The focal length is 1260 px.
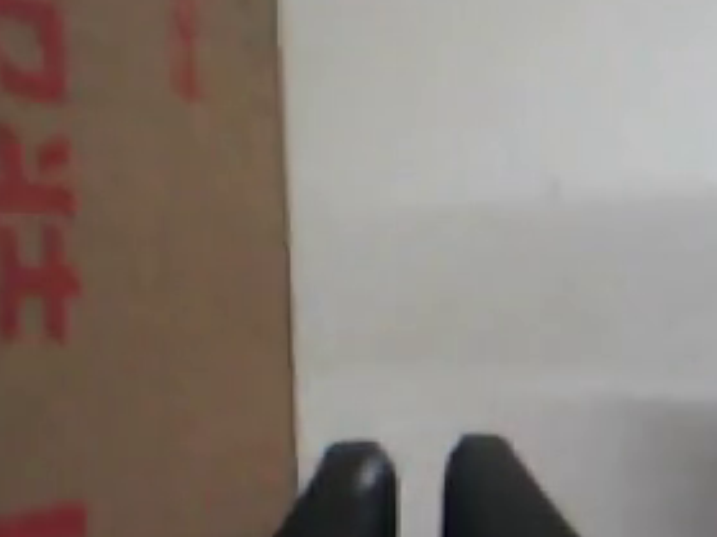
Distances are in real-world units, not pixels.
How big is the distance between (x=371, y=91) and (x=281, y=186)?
0.024m

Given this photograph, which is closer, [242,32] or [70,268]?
[70,268]

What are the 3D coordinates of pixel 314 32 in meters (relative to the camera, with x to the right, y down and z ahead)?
(-0.008, -0.041, 0.221)

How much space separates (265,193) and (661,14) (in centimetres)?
7.4

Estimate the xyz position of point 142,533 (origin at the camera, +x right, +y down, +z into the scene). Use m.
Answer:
(-0.031, 0.039, 0.186)

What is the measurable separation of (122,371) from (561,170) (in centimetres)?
7.2

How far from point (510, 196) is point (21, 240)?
7.4 cm

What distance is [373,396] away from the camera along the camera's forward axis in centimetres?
21.3

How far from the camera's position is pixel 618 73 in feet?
0.613

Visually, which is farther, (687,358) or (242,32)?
(242,32)

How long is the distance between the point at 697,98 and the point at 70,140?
89 mm

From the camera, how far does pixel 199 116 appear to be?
0.672 feet

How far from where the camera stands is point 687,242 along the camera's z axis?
18.0 cm

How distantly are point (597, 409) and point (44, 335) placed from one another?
81mm

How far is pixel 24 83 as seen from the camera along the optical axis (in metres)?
0.175

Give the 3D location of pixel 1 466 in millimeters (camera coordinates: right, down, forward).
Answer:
(-46, 26, 166)

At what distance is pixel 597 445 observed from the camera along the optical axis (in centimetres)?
18.8

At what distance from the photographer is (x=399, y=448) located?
0.209 metres

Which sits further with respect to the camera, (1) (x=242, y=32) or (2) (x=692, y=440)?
(1) (x=242, y=32)

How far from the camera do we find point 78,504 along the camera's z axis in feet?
0.579

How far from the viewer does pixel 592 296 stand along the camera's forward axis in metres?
0.189
